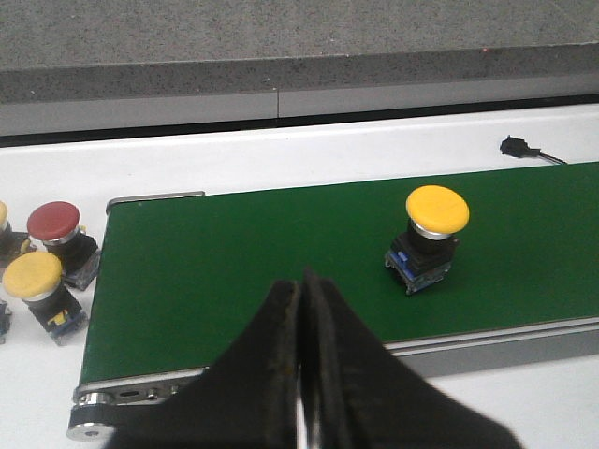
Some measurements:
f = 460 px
the yellow button at (435, 206) span across (centimetres): 3.7
spatial distance the red button at (52, 220) to the yellow button at (435, 206) (centimetres): 28.4
farther from viewpoint the red button at (52, 220) vs the yellow button at (435, 206): red button
